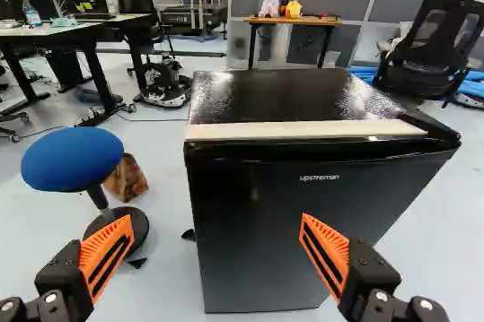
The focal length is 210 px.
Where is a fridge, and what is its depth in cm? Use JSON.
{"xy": [286, 98], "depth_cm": 47.6}
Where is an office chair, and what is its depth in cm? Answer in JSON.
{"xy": [427, 52], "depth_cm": 139.3}
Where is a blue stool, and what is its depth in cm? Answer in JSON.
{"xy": [73, 161], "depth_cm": 64.8}
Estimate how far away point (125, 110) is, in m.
2.27
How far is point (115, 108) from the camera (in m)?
2.20
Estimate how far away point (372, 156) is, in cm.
35.2
